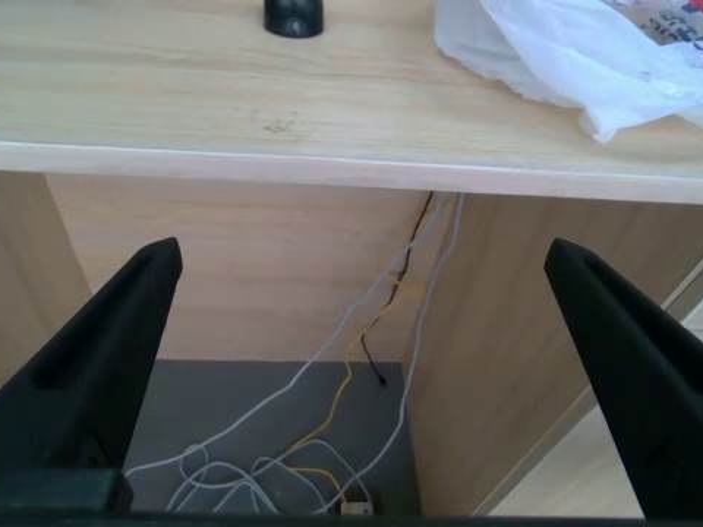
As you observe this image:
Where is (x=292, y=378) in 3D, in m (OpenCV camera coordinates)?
(-0.150, 0.288, 1.188)

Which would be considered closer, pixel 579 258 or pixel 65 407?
pixel 65 407

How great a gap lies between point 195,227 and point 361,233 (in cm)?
31.7

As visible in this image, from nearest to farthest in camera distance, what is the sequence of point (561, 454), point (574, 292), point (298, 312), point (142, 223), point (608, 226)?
1. point (574, 292)
2. point (608, 226)
3. point (561, 454)
4. point (142, 223)
5. point (298, 312)

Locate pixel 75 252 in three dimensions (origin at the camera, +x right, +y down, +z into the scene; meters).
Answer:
(-0.540, -0.021, 0.913)

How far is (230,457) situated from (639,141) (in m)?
1.004

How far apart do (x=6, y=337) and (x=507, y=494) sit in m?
0.773

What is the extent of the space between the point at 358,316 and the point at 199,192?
18.53 inches

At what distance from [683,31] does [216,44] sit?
1.154ft

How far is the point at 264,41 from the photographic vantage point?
375mm

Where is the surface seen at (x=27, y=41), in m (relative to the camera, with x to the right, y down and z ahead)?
(-0.227, -0.155, 0.327)

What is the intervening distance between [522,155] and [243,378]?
3.302ft

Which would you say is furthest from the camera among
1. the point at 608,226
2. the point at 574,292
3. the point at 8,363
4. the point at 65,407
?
the point at 8,363

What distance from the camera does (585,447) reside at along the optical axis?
0.581m

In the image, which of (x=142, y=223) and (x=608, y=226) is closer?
(x=608, y=226)

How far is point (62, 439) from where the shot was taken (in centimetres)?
6.9

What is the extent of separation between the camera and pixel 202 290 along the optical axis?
3.372ft

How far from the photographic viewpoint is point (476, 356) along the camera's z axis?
79.0 cm

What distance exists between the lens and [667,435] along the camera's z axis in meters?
0.087

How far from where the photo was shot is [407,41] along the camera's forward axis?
401 millimetres

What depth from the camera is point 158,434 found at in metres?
1.063

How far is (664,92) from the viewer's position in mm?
296

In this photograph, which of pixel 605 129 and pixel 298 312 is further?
pixel 298 312
